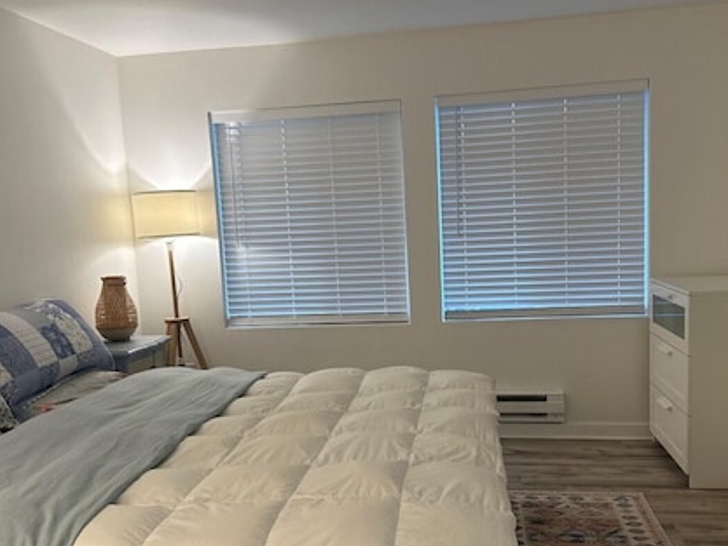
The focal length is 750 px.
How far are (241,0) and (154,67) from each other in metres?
1.28

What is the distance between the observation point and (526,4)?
157 inches

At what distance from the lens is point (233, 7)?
12.5 ft

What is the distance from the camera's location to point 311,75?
15.1ft

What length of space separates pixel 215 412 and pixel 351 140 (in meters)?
2.35

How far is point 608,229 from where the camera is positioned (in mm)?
4464

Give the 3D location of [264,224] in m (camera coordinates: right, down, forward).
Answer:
(-0.64, -0.31, 4.82)

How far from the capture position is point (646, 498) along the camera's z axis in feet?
11.4

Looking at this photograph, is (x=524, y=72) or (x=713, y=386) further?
(x=524, y=72)

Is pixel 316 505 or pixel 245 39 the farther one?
pixel 245 39

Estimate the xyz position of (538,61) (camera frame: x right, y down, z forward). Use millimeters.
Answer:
(995, -1199, 4372)

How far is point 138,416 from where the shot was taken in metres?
2.68

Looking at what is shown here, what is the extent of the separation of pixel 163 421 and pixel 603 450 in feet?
8.70

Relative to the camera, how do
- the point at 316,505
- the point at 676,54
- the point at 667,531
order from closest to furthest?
the point at 316,505
the point at 667,531
the point at 676,54

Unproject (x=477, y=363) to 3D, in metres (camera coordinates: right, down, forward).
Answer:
(0.69, 0.56, 4.57)

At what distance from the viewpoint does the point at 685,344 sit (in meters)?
3.59

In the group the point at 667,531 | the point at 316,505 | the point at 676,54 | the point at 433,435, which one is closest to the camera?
the point at 316,505

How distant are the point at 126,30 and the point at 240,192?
1.16 m

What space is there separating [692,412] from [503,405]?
120 cm

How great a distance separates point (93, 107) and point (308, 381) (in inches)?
92.5

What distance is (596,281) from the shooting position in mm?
4516

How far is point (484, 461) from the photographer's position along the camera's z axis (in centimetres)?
221
